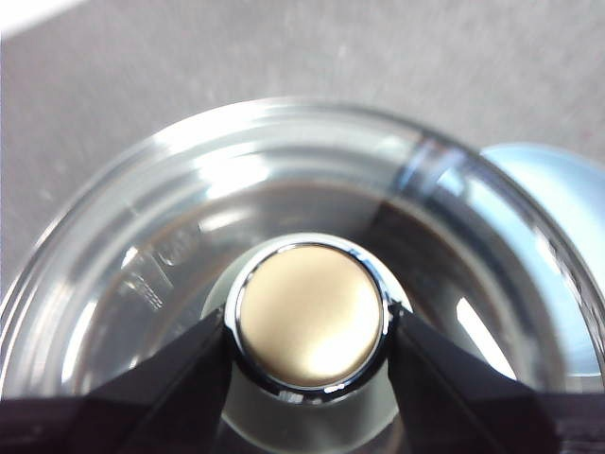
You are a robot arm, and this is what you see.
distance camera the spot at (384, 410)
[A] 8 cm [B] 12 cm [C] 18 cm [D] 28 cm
[B]
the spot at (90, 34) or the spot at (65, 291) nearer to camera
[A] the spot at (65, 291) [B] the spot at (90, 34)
[A]
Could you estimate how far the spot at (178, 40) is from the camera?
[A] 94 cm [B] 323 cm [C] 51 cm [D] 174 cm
[C]
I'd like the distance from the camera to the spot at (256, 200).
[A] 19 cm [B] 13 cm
[A]
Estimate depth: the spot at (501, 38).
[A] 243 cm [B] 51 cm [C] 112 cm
[B]
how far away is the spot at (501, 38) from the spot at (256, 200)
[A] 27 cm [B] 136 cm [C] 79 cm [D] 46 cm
[D]
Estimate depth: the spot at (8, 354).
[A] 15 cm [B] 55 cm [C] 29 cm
[A]
